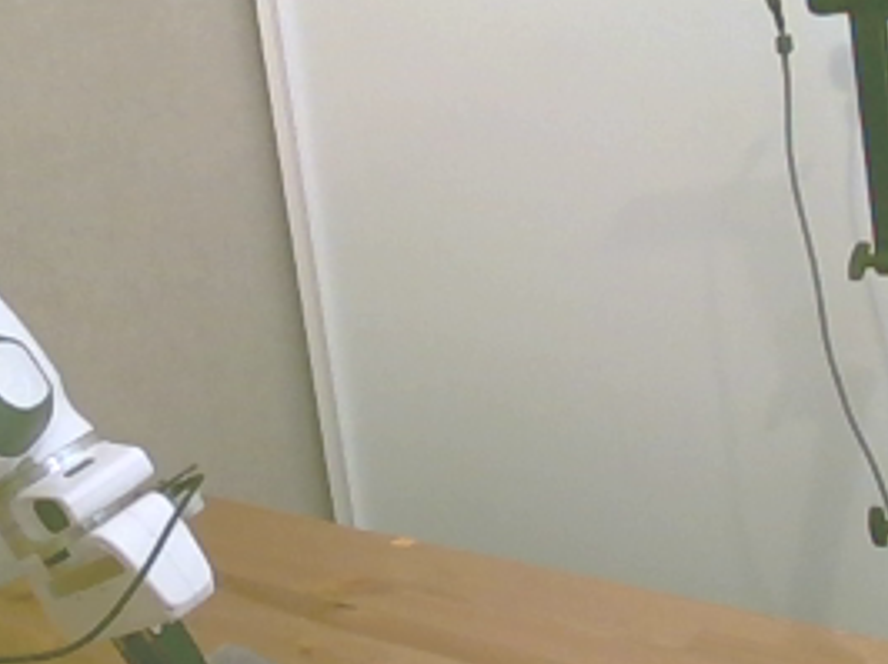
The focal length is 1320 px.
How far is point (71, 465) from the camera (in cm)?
83.9
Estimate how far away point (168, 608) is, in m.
0.794
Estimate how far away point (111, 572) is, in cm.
83.4
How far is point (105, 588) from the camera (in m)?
0.848
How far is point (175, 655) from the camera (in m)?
0.852
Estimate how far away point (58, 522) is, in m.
0.809
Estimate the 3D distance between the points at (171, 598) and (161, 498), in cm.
6.3
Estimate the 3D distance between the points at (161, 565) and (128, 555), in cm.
2.1
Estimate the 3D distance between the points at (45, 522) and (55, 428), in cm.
6.1
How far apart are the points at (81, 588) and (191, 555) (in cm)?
11.5
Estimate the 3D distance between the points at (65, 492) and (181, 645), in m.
0.133
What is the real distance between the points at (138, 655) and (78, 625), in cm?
5.5
